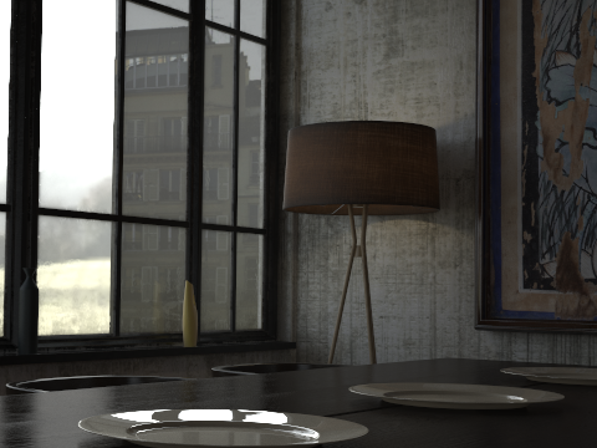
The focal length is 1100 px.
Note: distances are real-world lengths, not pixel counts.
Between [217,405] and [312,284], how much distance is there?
3.45 m

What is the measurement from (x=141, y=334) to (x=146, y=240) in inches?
17.4

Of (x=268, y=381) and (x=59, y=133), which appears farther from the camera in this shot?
(x=59, y=133)

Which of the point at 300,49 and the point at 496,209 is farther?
the point at 300,49

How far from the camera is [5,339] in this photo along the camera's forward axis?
4406 millimetres

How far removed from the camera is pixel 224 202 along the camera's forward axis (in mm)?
5720

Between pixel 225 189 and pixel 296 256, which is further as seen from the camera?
pixel 296 256

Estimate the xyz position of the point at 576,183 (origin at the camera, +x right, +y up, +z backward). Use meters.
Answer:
(1.27, 0.18, -5.24)

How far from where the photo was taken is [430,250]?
5.67 m

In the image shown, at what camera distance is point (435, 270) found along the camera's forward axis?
5.65m

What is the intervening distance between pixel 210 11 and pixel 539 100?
168 centimetres

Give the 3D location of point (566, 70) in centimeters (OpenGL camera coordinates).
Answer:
(123, 71, -530)

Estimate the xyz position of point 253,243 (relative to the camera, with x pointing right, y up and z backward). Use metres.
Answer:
(-0.25, -0.10, -5.93)

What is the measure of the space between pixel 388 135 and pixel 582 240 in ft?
3.31

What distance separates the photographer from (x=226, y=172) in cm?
574

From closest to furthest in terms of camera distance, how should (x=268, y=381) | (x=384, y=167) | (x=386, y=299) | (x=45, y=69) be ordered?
1. (x=268, y=381)
2. (x=45, y=69)
3. (x=384, y=167)
4. (x=386, y=299)

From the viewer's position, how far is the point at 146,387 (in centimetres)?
300

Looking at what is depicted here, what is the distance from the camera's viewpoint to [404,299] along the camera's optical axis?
573 cm

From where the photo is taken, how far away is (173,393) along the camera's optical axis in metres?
2.84

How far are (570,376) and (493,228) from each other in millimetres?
1686

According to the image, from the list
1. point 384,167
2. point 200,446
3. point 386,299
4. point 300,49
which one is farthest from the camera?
point 300,49

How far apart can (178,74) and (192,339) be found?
4.28 feet

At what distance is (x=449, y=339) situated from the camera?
18.4ft
